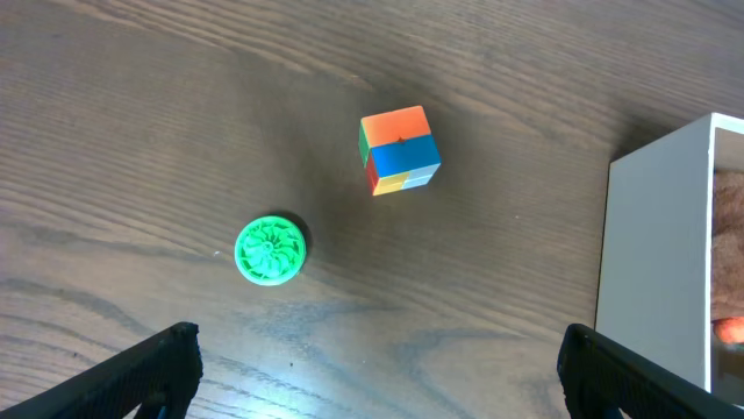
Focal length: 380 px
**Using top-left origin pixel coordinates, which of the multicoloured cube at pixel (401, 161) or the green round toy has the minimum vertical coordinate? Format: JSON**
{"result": "the multicoloured cube"}

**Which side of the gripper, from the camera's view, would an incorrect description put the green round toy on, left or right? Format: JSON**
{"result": "right"}

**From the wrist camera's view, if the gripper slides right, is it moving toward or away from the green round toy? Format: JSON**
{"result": "away from"}

